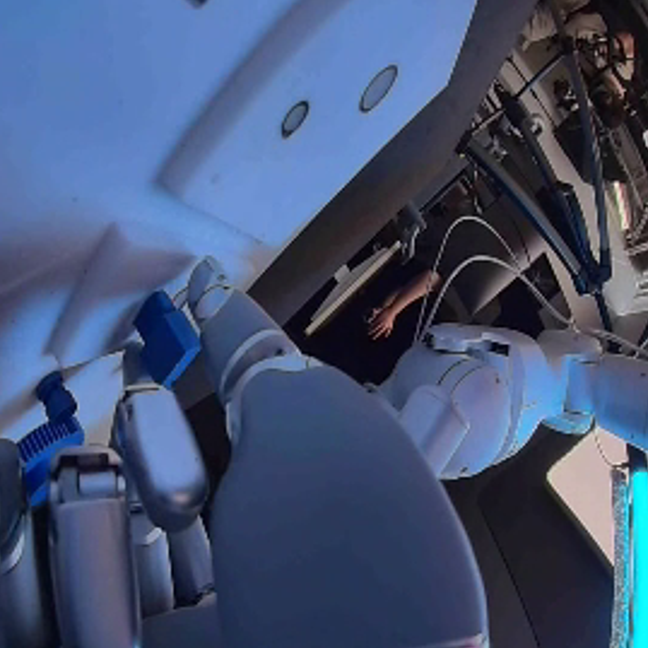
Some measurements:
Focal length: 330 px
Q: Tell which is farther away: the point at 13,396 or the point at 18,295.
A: The point at 13,396
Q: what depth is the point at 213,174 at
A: 9.5 cm
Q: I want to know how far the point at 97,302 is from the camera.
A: 8.7 cm
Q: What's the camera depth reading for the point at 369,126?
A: 16.8 cm
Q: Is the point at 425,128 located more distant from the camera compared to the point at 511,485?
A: No
